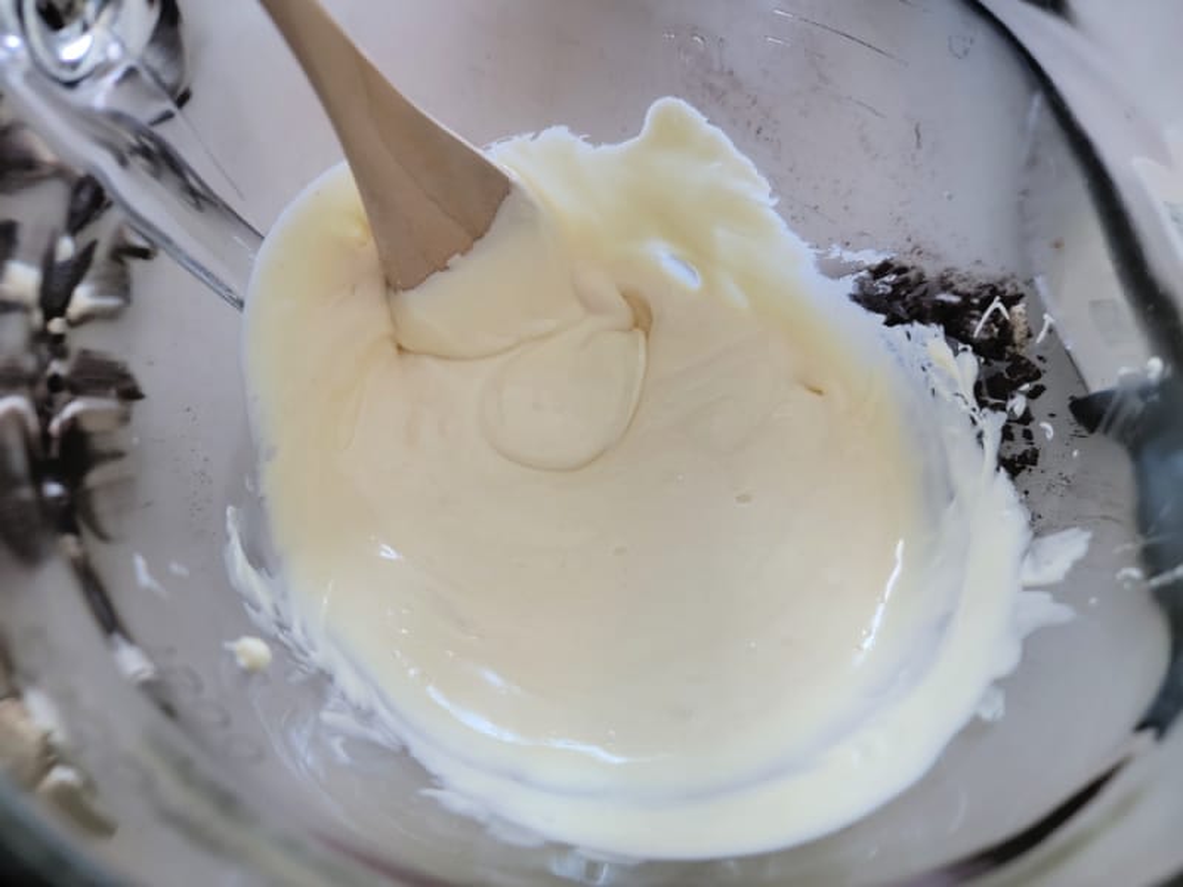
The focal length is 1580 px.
For the melted white chocolate at (630, 503), the width is 141 millimeters.
The distance of the melted white chocolate at (630, 503) from the dark cookie crumb pile at (973, 330) is about 67 millimeters.
